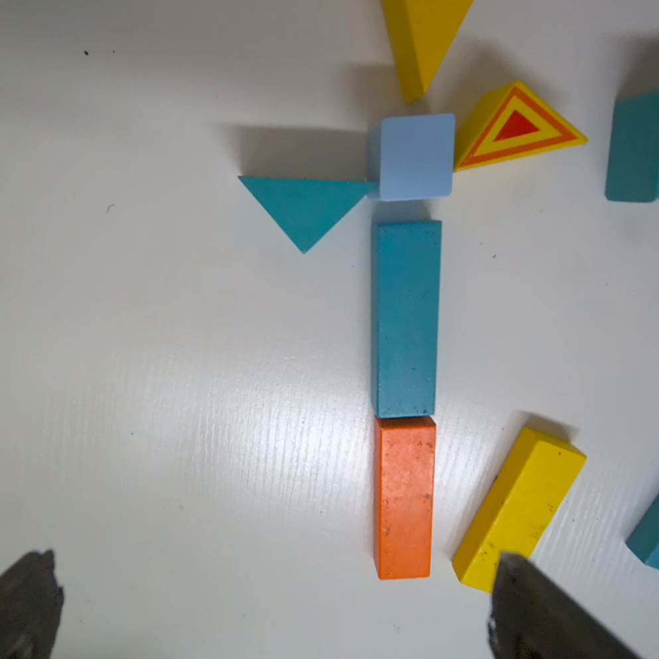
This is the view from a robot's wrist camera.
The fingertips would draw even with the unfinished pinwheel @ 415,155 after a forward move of 0.126 metres.
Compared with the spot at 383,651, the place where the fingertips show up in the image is higher.
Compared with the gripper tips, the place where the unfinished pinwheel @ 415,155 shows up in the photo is higher.
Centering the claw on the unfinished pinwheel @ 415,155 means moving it 0.056 metres to the right and 0.064 metres up.
